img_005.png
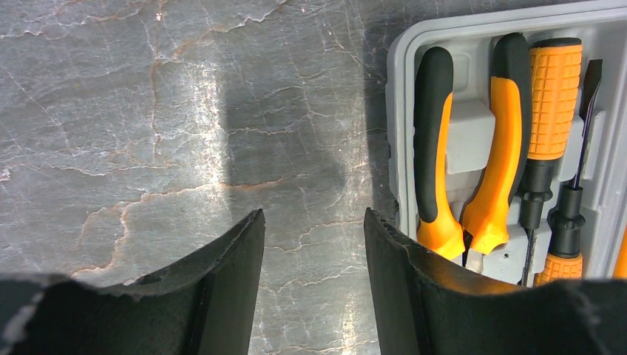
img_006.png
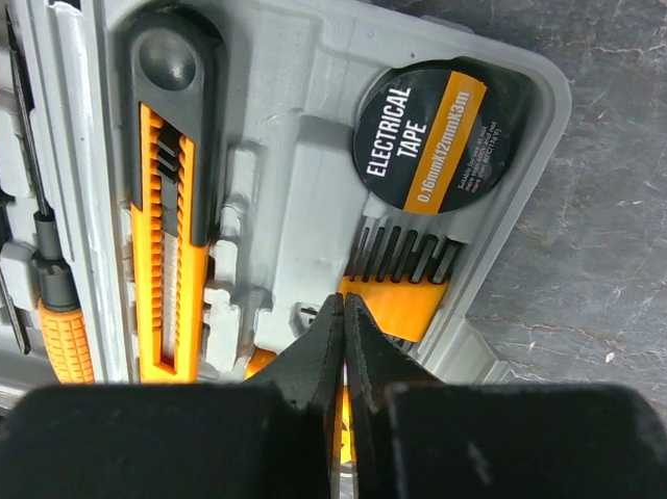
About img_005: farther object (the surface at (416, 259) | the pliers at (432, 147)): the pliers at (432, 147)
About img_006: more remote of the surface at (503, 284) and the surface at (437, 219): the surface at (503, 284)
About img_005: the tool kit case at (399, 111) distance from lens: 14.1 centimeters
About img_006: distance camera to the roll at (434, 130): 11.8 centimeters
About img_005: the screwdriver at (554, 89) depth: 14.6 centimeters
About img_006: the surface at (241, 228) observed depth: 15.6 centimeters
